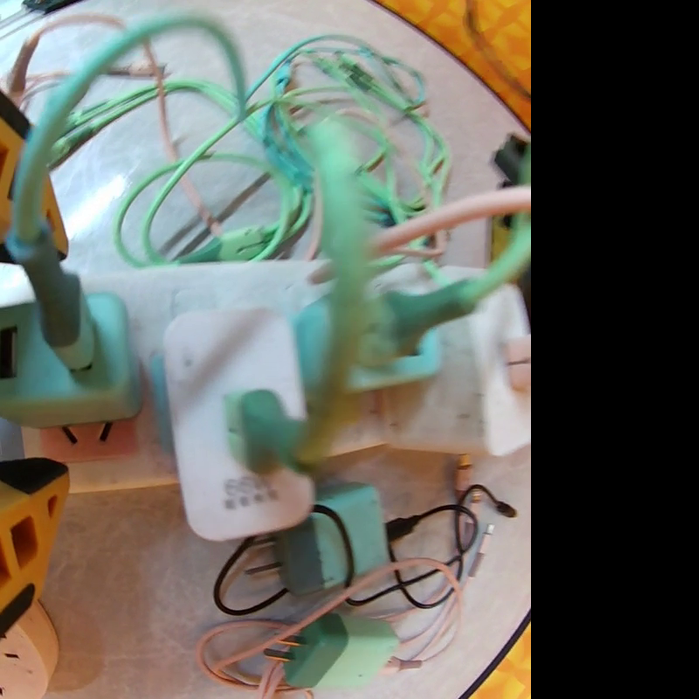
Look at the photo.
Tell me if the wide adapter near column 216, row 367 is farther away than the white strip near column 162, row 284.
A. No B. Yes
A
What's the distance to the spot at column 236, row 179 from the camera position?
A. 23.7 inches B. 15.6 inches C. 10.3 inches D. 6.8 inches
D
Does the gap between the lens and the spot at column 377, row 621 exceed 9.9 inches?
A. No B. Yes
A
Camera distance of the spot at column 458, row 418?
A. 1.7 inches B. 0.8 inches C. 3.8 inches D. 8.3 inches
C
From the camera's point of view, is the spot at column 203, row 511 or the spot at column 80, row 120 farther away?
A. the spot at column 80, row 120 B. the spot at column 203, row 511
A
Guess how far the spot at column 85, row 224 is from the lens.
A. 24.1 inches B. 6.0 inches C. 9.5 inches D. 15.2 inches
B
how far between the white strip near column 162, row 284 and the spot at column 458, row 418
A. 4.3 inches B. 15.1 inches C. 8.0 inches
A
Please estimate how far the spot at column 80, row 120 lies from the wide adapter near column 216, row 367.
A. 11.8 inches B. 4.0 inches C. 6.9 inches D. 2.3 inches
C
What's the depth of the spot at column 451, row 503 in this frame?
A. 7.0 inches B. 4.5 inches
A
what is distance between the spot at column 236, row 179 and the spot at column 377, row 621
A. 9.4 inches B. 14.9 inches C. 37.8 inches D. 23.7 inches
A
